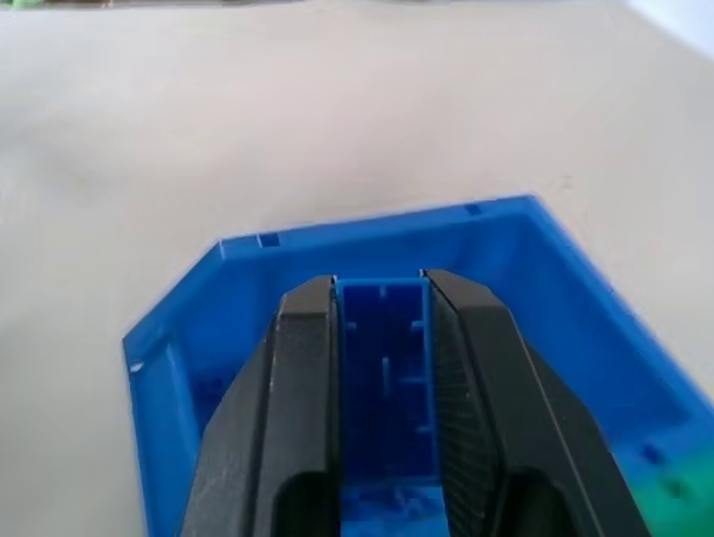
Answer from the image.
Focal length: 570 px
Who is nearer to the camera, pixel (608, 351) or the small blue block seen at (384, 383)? the small blue block seen at (384, 383)
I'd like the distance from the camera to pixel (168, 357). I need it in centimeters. 20.5cm
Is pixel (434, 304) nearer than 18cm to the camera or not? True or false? true
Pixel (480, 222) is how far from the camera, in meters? 0.246m
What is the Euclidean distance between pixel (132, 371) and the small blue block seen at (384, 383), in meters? 0.146m
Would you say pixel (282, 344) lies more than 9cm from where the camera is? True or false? false
